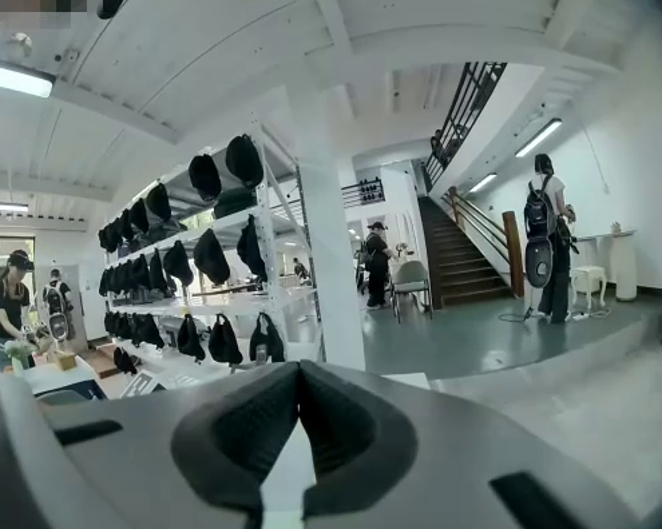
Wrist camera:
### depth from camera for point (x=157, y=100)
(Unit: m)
About 1.104m

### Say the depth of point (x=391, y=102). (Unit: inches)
About 195.0in

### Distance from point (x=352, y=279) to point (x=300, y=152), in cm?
About 88.2cm

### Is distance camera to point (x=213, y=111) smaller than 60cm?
No

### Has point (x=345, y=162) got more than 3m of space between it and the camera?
Yes

